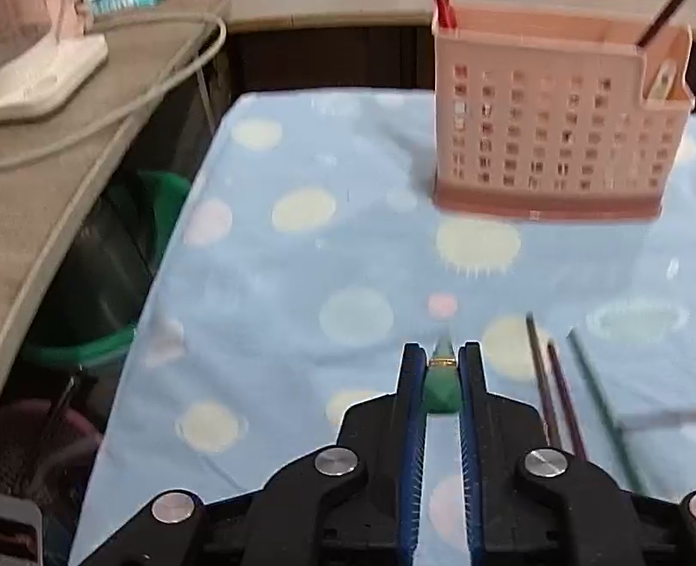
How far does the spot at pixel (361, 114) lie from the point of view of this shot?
51.2 centimetres

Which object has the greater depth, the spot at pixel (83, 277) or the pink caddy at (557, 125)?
The spot at pixel (83, 277)

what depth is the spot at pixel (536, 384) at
30.1 centimetres

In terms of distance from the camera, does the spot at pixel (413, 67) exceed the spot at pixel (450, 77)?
Yes

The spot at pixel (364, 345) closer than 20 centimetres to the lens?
No

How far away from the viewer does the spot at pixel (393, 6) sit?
62.5 centimetres

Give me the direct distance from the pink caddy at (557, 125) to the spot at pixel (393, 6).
39.9 centimetres

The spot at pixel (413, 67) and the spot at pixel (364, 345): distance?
59.5 centimetres

